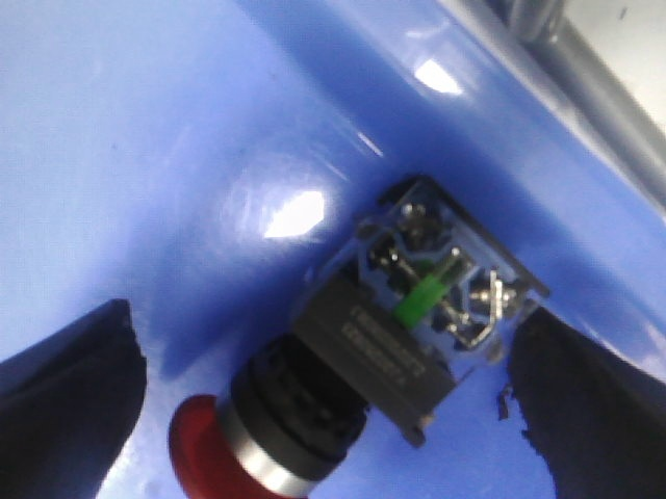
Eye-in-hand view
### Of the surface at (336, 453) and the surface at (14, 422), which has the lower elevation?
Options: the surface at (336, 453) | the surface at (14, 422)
the surface at (336, 453)

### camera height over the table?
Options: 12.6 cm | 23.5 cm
12.6 cm

